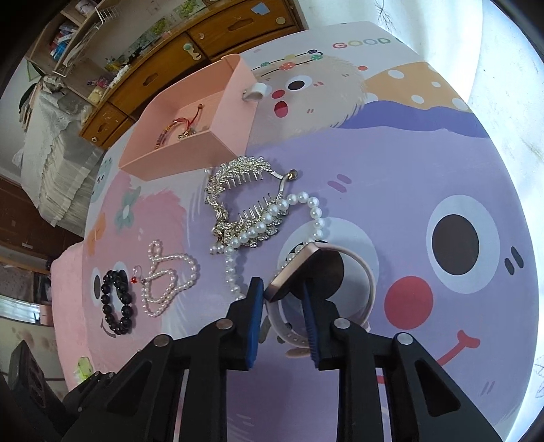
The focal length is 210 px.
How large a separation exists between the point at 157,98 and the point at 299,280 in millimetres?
313

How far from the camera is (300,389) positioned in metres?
0.117

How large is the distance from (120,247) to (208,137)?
0.212 m

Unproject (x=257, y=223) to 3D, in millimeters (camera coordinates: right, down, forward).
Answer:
(-16, -7, 144)

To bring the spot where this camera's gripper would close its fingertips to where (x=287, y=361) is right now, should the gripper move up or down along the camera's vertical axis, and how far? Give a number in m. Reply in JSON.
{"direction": "down", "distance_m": 0.052}

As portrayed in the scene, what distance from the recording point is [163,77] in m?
0.569

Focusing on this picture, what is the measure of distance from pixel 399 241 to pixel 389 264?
1.6cm

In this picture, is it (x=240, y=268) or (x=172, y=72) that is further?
(x=172, y=72)

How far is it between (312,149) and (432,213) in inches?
4.06

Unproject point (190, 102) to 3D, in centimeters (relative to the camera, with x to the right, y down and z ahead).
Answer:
(-13.3, -19.2, 24.4)

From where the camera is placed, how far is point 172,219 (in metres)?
0.196

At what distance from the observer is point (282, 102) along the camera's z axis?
7.20 inches

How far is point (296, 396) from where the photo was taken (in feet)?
0.380

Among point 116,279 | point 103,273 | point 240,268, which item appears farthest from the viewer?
point 103,273

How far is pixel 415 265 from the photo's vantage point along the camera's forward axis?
4.41 inches

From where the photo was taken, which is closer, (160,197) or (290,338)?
(290,338)

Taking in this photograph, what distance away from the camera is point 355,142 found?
146 millimetres

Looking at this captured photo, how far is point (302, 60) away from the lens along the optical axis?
194mm

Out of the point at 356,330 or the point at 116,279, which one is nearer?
the point at 356,330

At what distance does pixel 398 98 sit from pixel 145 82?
93.9 centimetres

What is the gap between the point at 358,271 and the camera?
0.125 meters

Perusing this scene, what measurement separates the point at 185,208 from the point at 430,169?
21.8 centimetres

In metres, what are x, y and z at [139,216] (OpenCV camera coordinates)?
(-0.180, -0.022, 0.224)

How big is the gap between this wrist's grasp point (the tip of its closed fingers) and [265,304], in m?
0.018

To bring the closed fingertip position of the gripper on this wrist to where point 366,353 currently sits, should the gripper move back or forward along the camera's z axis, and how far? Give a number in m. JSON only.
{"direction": "back", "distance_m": 0.069}

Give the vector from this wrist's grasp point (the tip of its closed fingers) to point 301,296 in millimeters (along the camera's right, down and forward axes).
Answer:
(12, 4, 2)

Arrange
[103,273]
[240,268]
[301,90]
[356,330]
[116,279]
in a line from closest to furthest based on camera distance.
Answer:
1. [356,330]
2. [240,268]
3. [301,90]
4. [116,279]
5. [103,273]
